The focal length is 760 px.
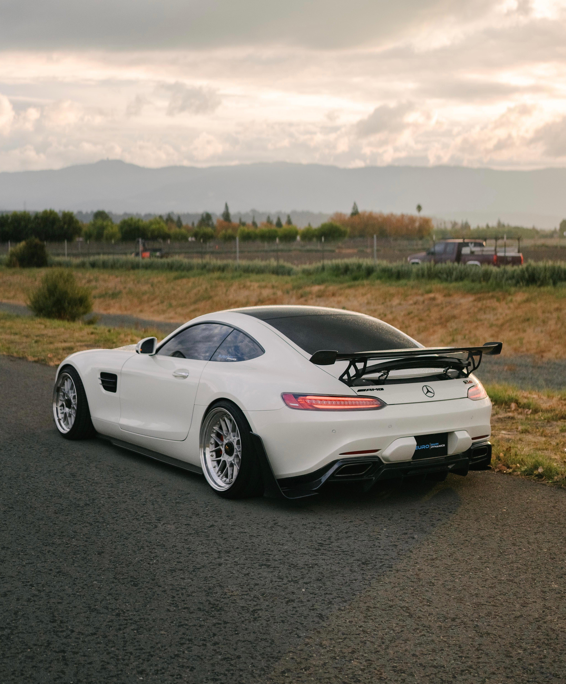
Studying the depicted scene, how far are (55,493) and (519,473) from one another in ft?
12.6

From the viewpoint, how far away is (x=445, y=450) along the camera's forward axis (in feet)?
18.0

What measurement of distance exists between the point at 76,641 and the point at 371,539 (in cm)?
203

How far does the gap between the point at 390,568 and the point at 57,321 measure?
18.6 meters

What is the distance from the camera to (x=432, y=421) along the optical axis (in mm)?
5371

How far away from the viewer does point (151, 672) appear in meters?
3.16

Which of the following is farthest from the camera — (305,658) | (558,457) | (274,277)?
(274,277)

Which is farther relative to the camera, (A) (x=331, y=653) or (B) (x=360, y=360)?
(B) (x=360, y=360)

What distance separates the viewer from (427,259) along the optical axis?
118 feet

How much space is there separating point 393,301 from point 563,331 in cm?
721

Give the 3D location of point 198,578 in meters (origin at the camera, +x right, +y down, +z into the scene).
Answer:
(-0.47, 1.30, 4.16)

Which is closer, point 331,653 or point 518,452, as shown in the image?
point 331,653

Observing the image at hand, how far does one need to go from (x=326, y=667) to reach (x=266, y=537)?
1.67 meters

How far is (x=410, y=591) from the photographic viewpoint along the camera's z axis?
158 inches

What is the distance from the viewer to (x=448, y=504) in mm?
5559

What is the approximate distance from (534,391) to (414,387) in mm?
6595

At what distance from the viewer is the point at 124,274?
4306 centimetres

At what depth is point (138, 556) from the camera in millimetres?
4484

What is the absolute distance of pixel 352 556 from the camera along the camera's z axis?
4.51 metres

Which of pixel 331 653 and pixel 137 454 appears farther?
pixel 137 454

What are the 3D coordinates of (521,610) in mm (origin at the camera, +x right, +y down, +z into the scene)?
(1182, 1330, 3758)

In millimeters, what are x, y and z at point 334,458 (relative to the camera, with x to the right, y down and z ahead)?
(345, 780, 5102)

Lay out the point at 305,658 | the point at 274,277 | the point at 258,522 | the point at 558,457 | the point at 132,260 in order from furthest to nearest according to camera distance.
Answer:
the point at 132,260 → the point at 274,277 → the point at 558,457 → the point at 258,522 → the point at 305,658
